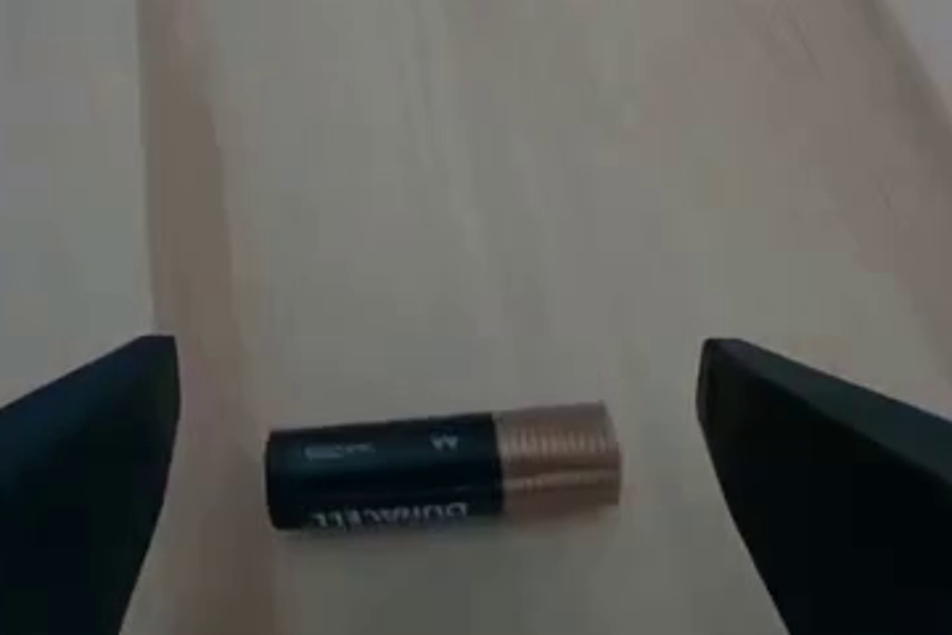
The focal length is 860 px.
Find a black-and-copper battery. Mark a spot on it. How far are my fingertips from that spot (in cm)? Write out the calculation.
Where the fingertips would meet: at (433, 372), depth ≈ 10.9 cm
Black-and-copper battery: at (522, 461), depth ≈ 11.7 cm
Ahead = object depth - fingertip depth = 11.7 - 10.9 = 0.8 cm
Right of the fingertips ≈ 1.3 cm
Down from the fingertips ≈ 1.4 cm
Distance = √(ahead² + right² + down²) = √(0.8² + 1.3² + 1.4²) = 2.1 cm
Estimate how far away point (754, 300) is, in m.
0.135
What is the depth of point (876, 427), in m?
0.077
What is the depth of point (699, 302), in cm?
13.5
